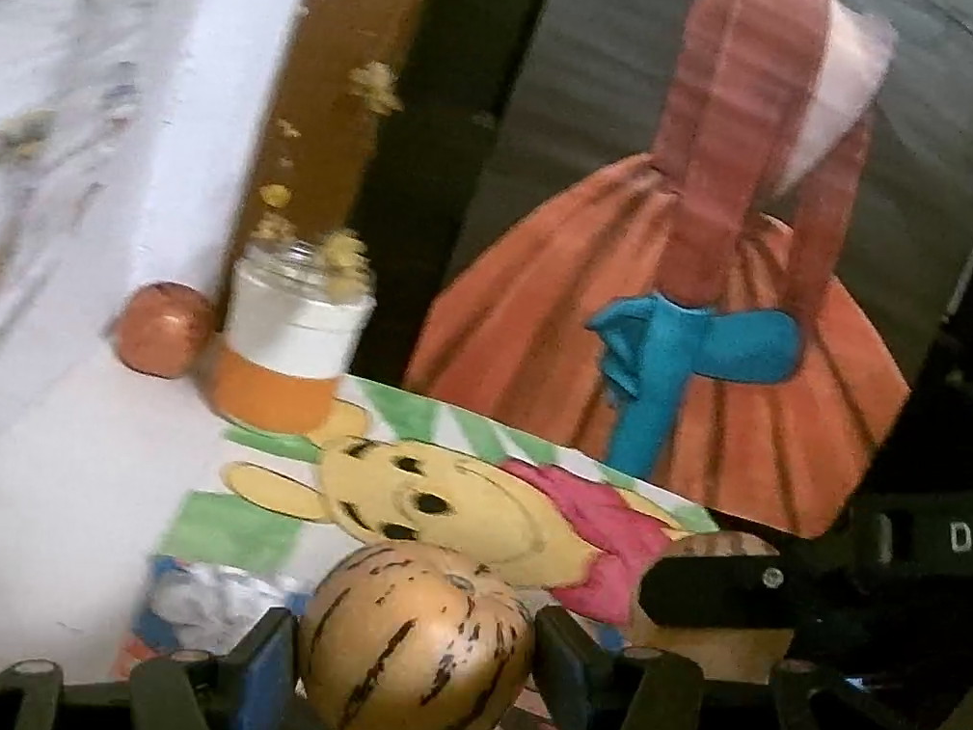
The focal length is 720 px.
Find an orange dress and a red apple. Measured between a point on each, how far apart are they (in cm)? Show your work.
Orange dress: pixel (698, 284), depth ≈ 70.1 cm
Red apple: pixel (165, 333), depth ≈ 42.6 cm
Difference in the image plane ≈ 46.8 cm
Depth difference = 70.1 − 42.6 = 27.5 cm
Distance = √(difference in the image plane² + depth difference²) = √(46.8² + 27.5²) = 54.3 cm
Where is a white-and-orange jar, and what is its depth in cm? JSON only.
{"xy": [298, 352], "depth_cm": 40.6}
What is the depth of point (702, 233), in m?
0.677
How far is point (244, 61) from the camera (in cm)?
42.9
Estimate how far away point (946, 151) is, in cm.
60.9
